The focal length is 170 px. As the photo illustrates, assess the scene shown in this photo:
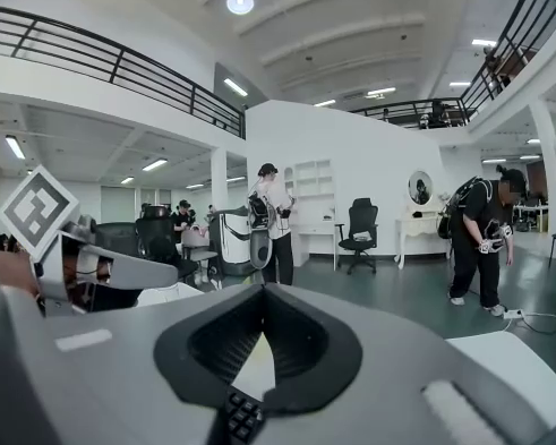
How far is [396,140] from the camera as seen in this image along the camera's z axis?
8.202 ft

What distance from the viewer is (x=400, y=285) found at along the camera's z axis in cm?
191.2

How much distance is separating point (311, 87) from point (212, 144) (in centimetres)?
516.6

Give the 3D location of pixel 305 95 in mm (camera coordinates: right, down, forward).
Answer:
(1203, -5128, 5830)

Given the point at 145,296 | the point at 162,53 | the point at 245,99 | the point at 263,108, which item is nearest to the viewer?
the point at 145,296

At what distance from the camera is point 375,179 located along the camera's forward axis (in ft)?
8.981

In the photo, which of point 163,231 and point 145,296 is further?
point 163,231

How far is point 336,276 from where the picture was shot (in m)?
2.459

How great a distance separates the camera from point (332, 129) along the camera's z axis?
2903 mm

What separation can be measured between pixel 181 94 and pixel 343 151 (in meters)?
3.154

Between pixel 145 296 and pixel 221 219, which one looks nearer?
pixel 145 296

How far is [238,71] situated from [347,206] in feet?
14.458

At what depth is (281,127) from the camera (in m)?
3.305

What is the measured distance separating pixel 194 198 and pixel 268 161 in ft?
13.871

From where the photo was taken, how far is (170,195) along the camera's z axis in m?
5.675

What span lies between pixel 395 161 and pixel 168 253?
148.62 inches

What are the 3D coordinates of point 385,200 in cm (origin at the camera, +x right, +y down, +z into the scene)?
(187.4, -33.2, 272.1)

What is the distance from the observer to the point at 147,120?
68.28 inches

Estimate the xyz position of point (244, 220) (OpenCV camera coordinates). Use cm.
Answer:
(-53.1, -3.1, 264.6)

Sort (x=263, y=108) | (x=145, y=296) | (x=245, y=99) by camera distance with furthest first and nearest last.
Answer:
(x=245, y=99) > (x=263, y=108) > (x=145, y=296)

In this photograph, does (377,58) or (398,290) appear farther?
(377,58)

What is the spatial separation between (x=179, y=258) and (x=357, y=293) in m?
2.263

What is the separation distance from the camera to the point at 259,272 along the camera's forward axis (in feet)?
9.180
